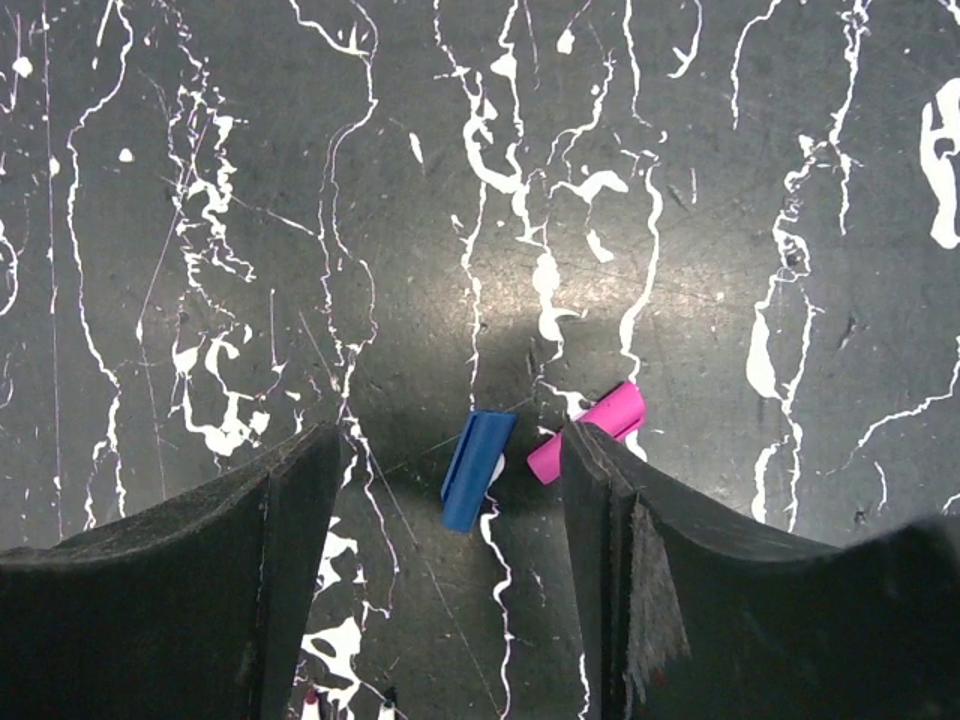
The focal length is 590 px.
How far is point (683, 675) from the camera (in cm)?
7.2
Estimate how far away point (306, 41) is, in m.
0.197
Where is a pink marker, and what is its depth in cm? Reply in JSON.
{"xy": [618, 413], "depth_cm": 18.4}
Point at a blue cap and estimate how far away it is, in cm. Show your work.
Position in the image: (488, 428)
Endpoints: (448, 528), (495, 411)
Size in the image = sqrt((495 - 448)**2 + (528 - 411)**2) = 126 px
Actual size ~ 4.1 cm
Distance = focal length * actual size / size in the image = 590 * 4.1 / 126 = 19.2 cm
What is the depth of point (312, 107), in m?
0.198
